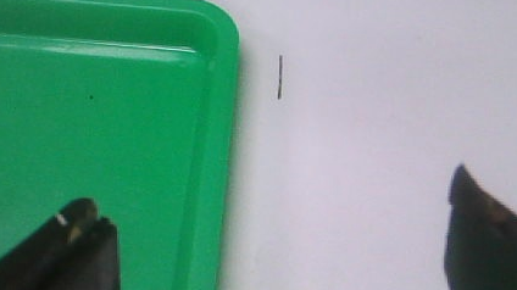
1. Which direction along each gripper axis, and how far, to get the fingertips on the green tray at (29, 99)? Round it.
Left: 6 in, down: 3 in, forward: 10 in.
